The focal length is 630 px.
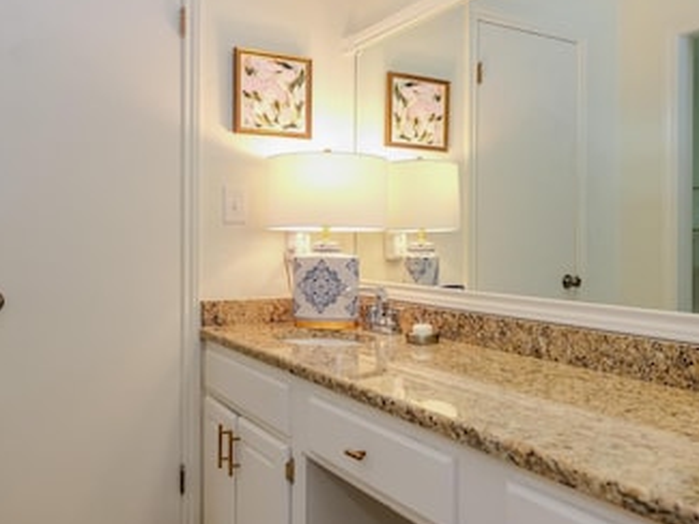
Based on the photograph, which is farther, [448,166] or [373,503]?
[448,166]

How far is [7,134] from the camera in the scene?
1838 mm

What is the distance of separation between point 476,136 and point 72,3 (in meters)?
1.32

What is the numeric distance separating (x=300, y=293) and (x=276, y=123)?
2.11 feet

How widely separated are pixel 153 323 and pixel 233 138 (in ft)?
2.30

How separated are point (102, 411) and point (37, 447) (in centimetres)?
21

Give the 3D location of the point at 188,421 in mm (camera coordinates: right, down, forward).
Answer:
(-556, 548, 2143)

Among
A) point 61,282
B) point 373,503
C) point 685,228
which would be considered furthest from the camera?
point 61,282

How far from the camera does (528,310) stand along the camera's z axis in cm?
167

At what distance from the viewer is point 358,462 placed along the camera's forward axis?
1.32m

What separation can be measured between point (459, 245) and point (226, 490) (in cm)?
104

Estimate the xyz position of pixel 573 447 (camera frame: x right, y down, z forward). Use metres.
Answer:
(0.32, 0.26, 0.91)

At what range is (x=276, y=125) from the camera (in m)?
2.28

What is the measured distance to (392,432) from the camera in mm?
1226

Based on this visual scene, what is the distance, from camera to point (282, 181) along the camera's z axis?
82.9 inches

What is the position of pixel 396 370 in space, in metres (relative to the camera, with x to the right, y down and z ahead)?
(0.11, 0.25, 1.48)

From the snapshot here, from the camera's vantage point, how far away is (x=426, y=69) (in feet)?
6.76

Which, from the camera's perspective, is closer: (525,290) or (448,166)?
(525,290)

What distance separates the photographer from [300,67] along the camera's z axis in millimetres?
2313

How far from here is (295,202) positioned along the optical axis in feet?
6.79

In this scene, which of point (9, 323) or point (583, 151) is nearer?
point (583, 151)

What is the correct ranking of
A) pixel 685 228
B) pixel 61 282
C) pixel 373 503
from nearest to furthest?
pixel 685 228 → pixel 373 503 → pixel 61 282

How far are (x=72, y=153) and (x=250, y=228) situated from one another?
0.65m
